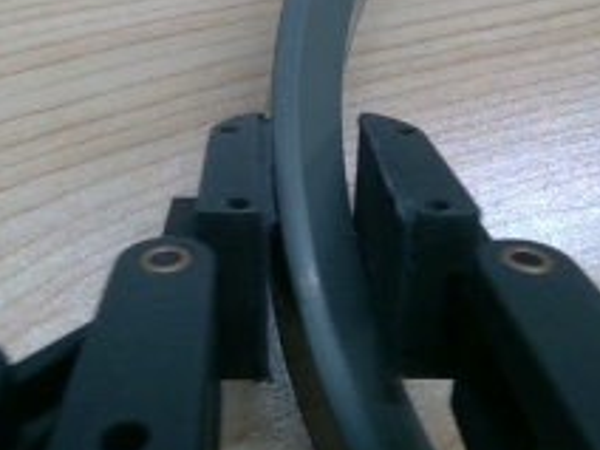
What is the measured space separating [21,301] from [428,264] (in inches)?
2.75

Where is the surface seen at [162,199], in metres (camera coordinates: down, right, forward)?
(-0.005, -0.025, 0.113)

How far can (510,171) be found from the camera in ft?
0.391

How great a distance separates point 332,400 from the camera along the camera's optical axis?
77mm

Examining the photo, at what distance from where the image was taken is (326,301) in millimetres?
81

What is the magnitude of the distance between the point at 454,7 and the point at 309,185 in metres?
0.069

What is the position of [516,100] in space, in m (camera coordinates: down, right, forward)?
(-0.025, 0.044, 0.125)

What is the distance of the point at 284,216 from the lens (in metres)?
0.086

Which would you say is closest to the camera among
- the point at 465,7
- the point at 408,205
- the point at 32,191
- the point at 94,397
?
the point at 94,397

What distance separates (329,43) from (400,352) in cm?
4.9

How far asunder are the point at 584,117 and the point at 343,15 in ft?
0.187

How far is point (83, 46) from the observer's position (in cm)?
12.3

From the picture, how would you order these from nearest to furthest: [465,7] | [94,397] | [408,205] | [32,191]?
1. [94,397]
2. [408,205]
3. [32,191]
4. [465,7]

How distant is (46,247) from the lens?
10.8cm

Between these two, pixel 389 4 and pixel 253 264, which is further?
pixel 389 4

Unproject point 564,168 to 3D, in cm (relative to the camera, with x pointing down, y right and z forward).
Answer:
(-1.1, 5.1, 12.0)

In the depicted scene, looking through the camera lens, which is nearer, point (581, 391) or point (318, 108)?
point (581, 391)

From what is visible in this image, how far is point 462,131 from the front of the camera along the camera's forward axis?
0.398 ft

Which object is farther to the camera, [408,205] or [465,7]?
[465,7]

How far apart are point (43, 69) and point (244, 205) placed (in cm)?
6.8

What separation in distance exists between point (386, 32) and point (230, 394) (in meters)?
0.079

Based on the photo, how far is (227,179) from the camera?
82 millimetres

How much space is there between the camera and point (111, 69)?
121 millimetres
